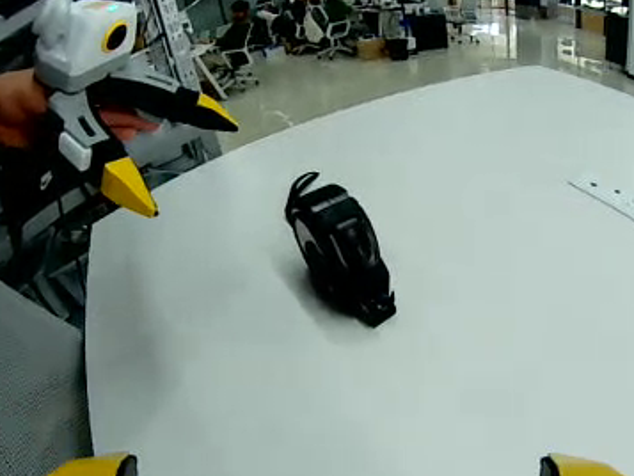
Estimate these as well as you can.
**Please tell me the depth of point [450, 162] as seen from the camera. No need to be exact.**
46 cm.

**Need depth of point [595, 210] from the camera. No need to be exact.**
34 cm.

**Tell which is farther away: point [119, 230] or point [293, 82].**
Point [293, 82].

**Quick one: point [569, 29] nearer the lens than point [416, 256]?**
No.

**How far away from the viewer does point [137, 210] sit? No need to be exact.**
24 cm.

